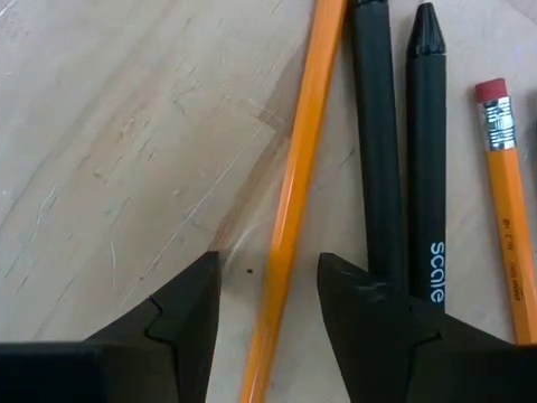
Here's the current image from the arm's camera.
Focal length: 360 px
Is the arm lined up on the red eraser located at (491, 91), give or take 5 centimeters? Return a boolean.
false
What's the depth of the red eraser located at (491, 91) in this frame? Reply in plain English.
The camera is 9.8 centimeters from the red eraser located at (491, 91).
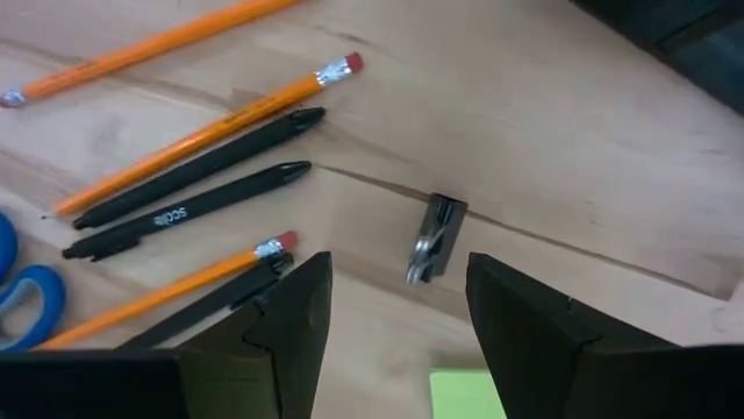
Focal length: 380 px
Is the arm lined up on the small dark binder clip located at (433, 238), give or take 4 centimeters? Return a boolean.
true
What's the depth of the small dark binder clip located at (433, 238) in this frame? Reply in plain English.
The camera is 15.4 centimeters from the small dark binder clip located at (433, 238).
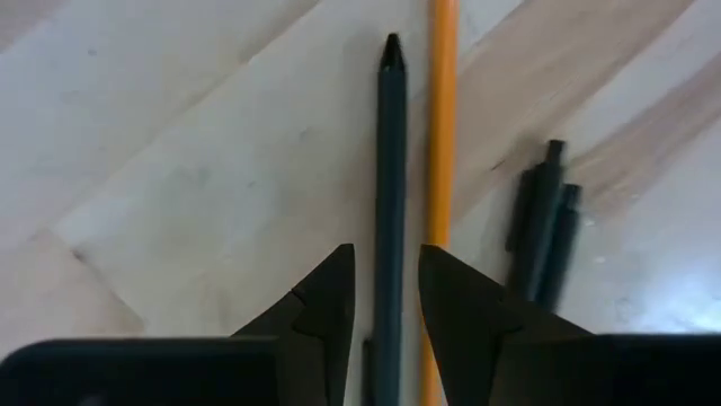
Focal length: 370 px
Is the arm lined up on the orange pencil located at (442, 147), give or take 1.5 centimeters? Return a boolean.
false
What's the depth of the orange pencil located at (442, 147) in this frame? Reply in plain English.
The camera is 12.3 centimeters from the orange pencil located at (442, 147).
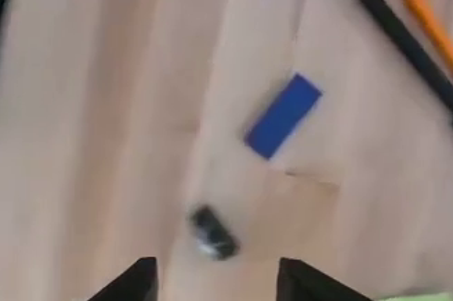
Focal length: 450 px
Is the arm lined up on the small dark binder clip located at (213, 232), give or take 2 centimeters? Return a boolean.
false
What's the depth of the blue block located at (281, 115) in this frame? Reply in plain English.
The camera is 26.5 centimeters from the blue block located at (281, 115).
